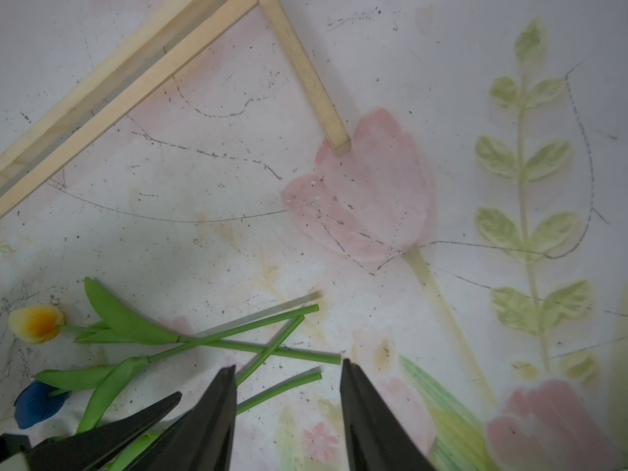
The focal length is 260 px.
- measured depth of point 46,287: 25.0 cm
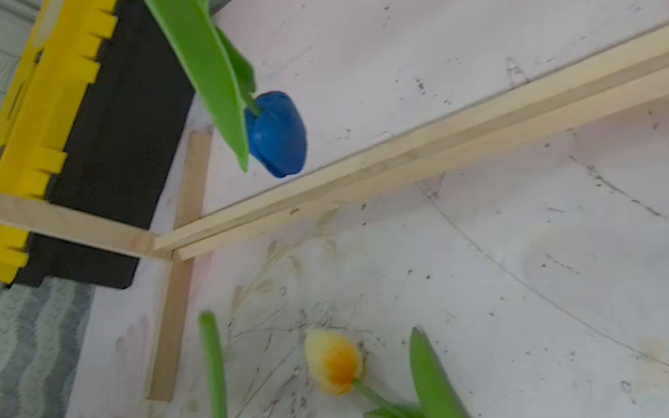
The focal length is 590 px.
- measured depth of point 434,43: 43.9 cm
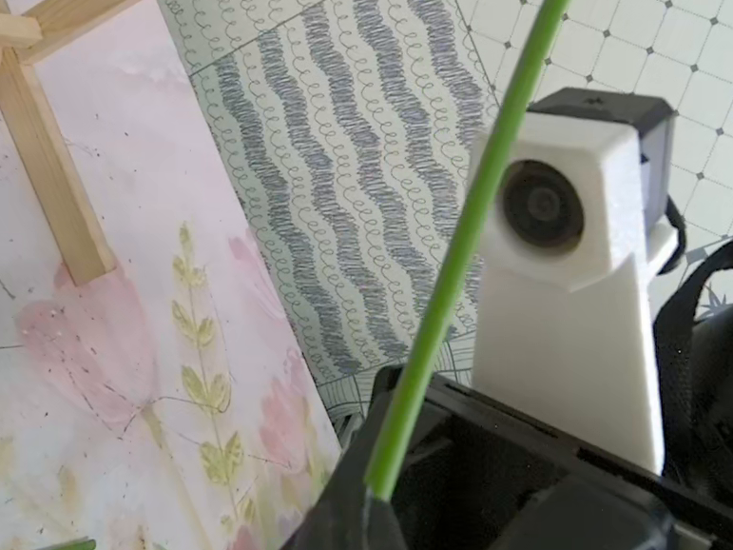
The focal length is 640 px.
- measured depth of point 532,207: 14.2 cm
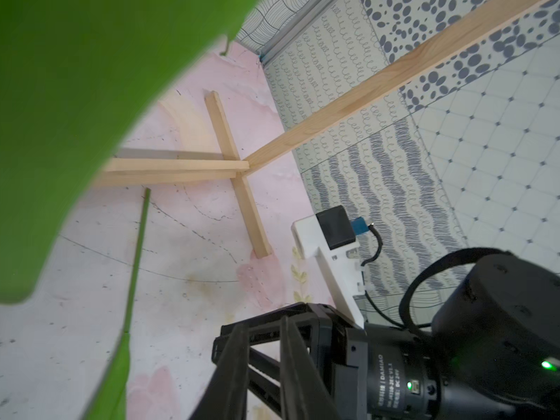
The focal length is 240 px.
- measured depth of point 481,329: 14.0 cm
